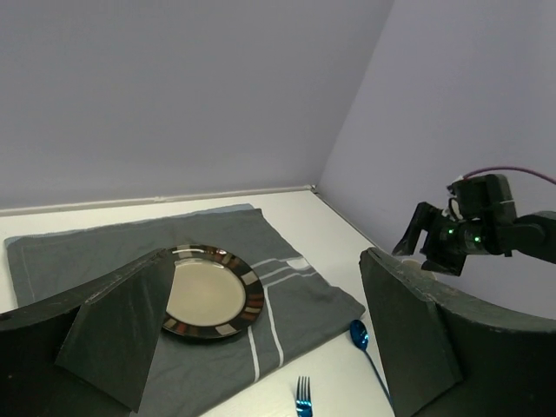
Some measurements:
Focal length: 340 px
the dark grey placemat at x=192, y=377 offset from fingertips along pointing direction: 39mm
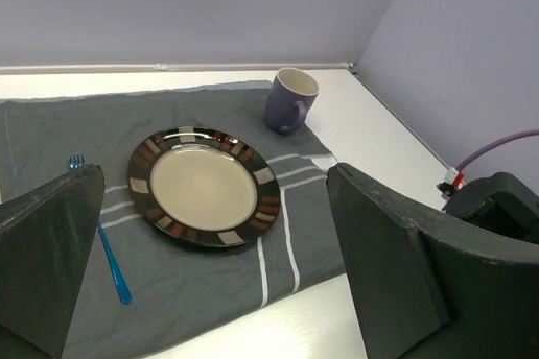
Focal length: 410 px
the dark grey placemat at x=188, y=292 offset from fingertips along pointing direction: 63mm
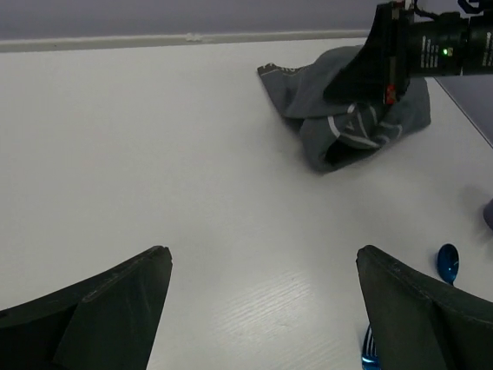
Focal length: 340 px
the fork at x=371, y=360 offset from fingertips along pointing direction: 32mm
